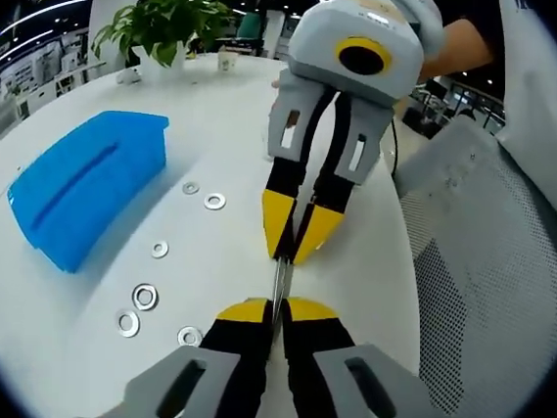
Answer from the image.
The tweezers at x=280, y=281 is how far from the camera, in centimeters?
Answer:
13.6 centimeters or so.
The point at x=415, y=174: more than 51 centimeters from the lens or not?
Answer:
No
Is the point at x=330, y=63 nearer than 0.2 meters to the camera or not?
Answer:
Yes
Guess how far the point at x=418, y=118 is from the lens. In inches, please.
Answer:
Roughly 150.7 inches.
